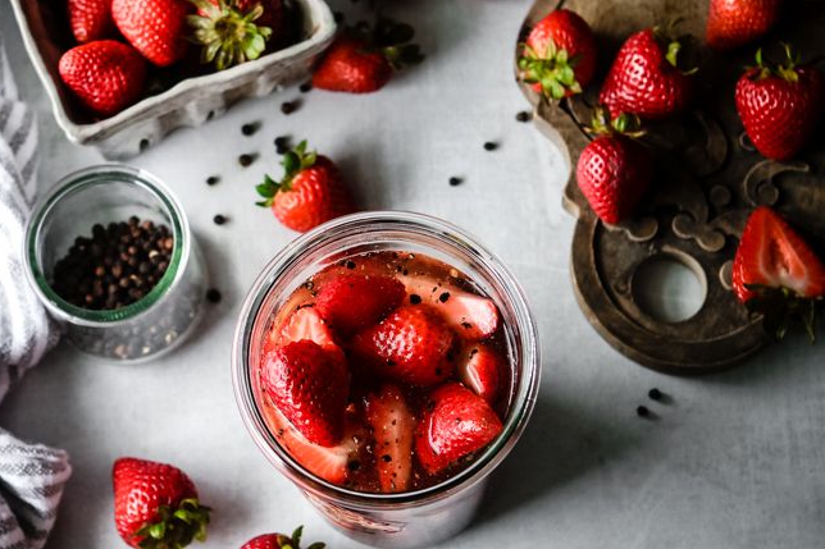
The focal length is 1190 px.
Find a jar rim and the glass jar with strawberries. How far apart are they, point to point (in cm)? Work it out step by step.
Jar rim: pixel (409, 227), depth ≈ 38.0 cm
Glass jar with strawberries: pixel (387, 371), depth ≈ 36.1 cm
Gap across the image ≈ 4.5 cm
Depth gap = 38.0 - 36.1 = 1.9 cm
Total distance = √(gap across the image² + depth gap²) = √(4.5² + 1.9²) = 4.9 cm
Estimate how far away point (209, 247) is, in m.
0.483
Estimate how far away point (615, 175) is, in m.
0.435
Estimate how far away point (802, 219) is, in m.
0.448
